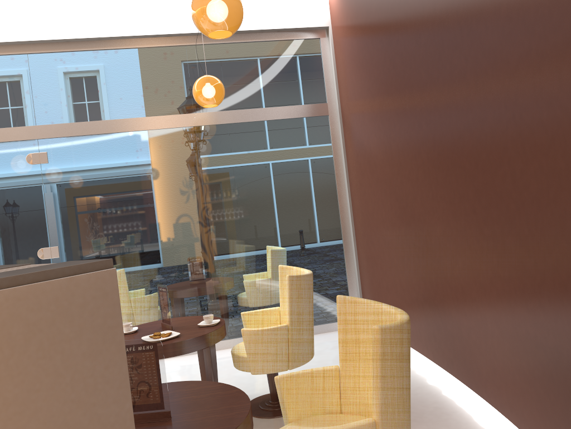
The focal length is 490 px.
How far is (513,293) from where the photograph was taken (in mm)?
2644

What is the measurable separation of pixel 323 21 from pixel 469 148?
3.30 meters

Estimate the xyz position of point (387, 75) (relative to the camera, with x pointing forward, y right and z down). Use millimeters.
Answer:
(4295, 884, -1203)

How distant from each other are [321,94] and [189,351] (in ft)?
11.5

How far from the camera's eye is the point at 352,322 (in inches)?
94.6

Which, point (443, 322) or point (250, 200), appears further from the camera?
point (250, 200)

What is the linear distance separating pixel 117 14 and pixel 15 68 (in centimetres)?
120

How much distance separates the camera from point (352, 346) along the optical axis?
2.39 m

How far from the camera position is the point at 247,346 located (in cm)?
344

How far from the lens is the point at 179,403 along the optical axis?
2.17 meters

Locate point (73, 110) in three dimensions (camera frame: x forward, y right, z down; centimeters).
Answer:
(526, -225, -111)

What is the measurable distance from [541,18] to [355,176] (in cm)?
346

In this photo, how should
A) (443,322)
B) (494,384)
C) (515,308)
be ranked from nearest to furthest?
(515,308)
(494,384)
(443,322)

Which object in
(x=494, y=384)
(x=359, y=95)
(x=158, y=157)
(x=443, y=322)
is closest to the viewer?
(x=494, y=384)

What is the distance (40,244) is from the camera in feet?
17.0

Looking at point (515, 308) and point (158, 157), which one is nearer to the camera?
point (515, 308)

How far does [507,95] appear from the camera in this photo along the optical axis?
2.46 m

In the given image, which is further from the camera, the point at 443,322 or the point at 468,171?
the point at 443,322

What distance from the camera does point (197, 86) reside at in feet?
14.7

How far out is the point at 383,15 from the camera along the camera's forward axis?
4224 mm

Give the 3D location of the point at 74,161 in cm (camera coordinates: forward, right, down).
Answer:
(526, -224, -56)

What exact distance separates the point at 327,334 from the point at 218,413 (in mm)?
3733

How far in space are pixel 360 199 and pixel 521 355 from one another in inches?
116
